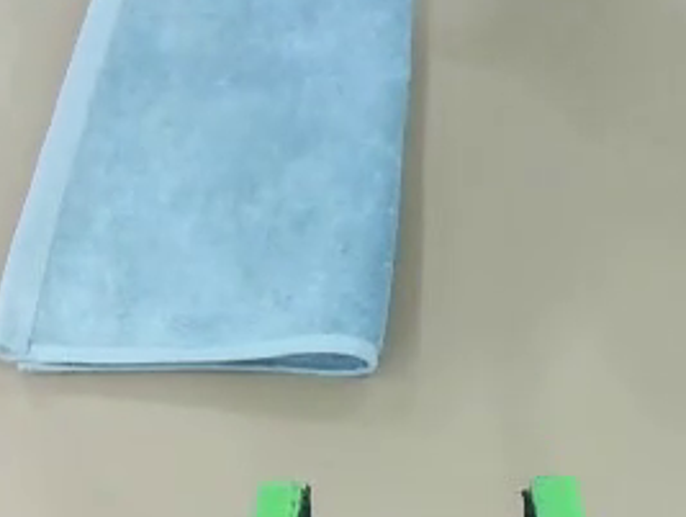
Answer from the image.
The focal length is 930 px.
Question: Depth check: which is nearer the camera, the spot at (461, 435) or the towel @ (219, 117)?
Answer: spot at (461, 435)

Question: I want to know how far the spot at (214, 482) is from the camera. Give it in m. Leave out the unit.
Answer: 0.368

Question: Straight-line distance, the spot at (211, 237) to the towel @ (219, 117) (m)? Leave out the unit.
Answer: 0.069

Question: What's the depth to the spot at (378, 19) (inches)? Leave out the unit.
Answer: 18.9

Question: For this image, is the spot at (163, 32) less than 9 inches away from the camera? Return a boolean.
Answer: False

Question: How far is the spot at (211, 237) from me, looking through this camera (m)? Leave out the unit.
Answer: 0.423

